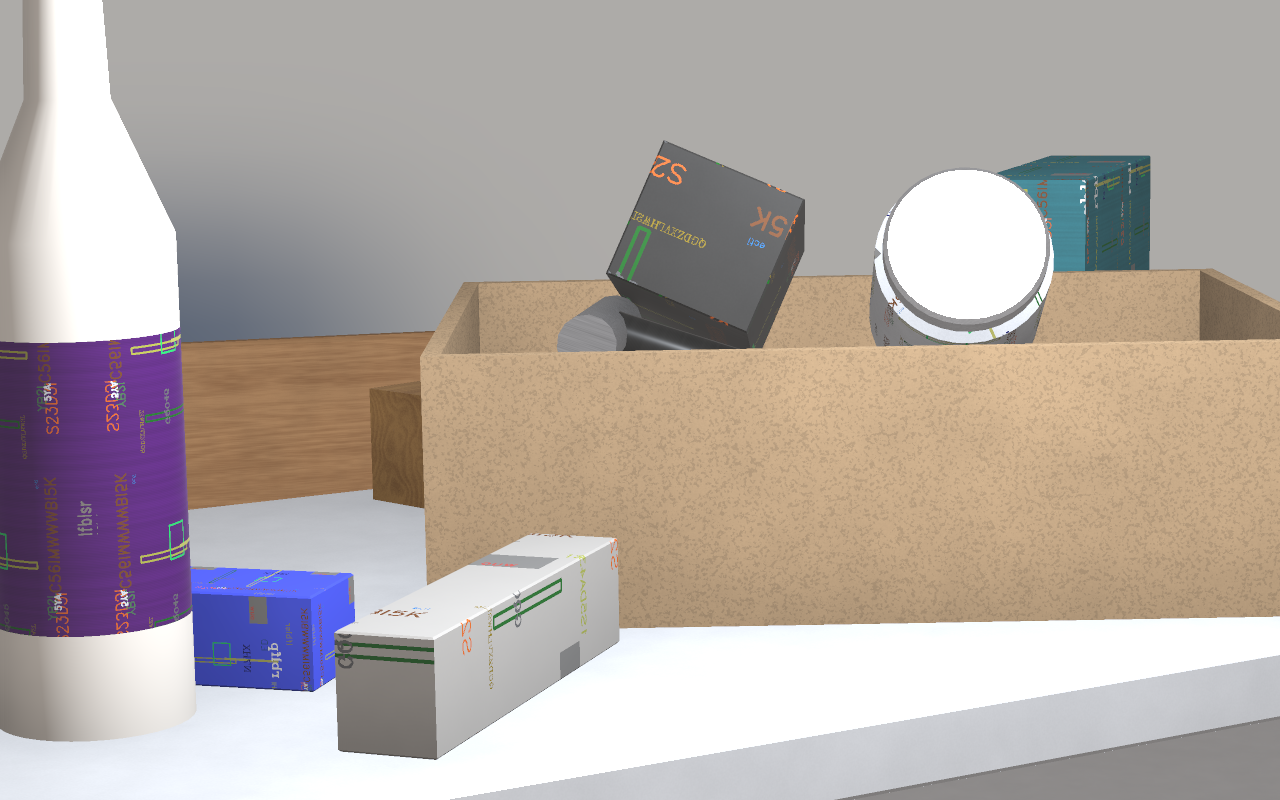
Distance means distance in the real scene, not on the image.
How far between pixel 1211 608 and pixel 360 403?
5.934ft

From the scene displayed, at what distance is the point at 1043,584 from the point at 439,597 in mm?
286

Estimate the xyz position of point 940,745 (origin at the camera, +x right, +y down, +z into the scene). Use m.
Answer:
(0.115, 0.132, 1.054)

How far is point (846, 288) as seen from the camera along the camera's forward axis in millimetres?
1464

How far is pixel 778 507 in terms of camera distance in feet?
3.887

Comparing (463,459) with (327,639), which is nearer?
(327,639)

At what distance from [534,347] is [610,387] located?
296 mm

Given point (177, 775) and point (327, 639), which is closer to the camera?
point (177, 775)

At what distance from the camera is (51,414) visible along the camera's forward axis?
1009 mm

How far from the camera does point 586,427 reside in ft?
3.870

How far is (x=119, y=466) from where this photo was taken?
1017mm

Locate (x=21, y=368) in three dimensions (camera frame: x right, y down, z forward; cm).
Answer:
(-22.7, -1.2, 100.9)

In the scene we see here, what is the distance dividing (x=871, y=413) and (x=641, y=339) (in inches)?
5.25

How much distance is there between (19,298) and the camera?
39.57 inches

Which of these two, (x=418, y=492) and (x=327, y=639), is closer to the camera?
(x=327, y=639)

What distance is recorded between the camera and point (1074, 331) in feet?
4.815

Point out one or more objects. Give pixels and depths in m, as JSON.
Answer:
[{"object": "box", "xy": [709, 249], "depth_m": 1.227}]

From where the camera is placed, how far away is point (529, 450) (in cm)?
118.1
